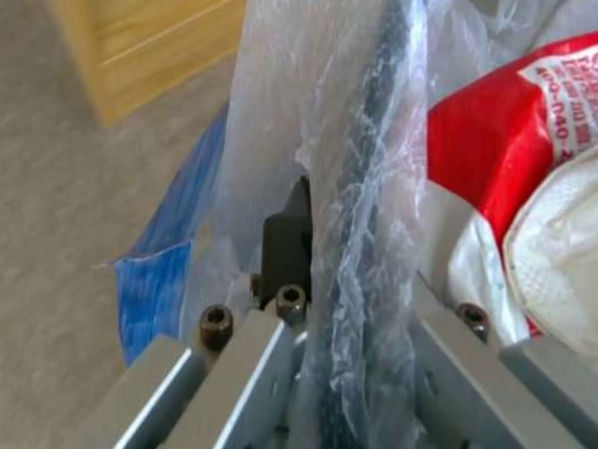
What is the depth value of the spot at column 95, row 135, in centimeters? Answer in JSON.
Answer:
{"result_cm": 42.0}
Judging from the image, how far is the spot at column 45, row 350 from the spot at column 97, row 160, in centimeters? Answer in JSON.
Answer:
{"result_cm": 16.0}
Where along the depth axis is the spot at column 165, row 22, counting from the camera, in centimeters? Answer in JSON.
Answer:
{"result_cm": 39.4}
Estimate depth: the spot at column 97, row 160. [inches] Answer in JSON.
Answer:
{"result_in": 16.3}
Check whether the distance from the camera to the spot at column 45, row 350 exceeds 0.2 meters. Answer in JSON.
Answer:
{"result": true}
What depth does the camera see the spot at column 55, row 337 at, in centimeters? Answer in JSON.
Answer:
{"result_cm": 37.0}
